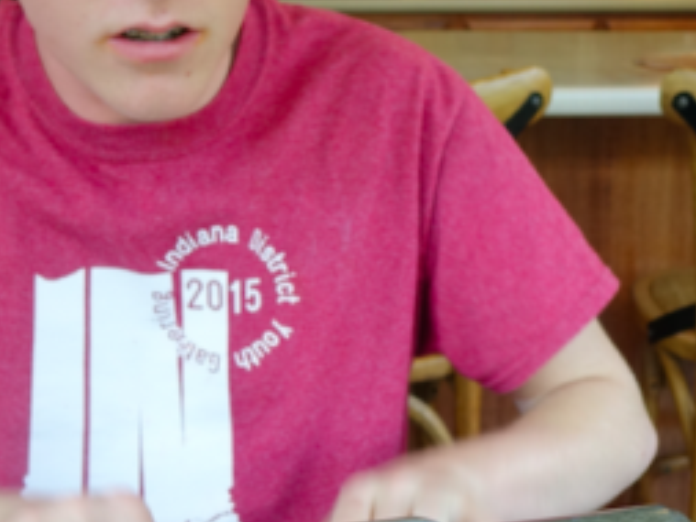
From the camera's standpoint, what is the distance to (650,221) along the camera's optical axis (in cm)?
199

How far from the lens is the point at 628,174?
6.45ft

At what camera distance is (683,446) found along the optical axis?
207 cm

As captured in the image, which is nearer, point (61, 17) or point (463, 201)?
point (61, 17)

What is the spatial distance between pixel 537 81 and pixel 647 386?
1.88ft

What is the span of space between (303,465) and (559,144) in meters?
1.13

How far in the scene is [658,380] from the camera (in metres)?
1.90

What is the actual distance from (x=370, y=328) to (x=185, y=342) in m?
0.13

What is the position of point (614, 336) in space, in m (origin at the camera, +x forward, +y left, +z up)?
(2.04, -0.43, -0.12)

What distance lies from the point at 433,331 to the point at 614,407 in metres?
0.17

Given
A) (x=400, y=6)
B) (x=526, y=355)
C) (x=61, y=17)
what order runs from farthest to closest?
1. (x=400, y=6)
2. (x=526, y=355)
3. (x=61, y=17)

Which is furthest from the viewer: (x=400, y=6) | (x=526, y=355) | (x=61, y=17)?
(x=400, y=6)

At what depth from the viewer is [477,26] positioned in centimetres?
345

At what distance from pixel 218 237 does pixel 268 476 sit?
170 mm

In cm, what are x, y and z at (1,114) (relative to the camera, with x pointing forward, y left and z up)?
(94, 24, 10)

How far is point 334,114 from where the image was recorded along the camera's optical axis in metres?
0.94

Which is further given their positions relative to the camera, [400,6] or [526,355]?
[400,6]

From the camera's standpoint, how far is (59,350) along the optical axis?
90cm

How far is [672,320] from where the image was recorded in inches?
67.1

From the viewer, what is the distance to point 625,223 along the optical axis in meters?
1.99

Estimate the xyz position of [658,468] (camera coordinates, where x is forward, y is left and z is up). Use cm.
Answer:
(199, -49, -33)

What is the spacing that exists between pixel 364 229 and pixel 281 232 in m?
0.06
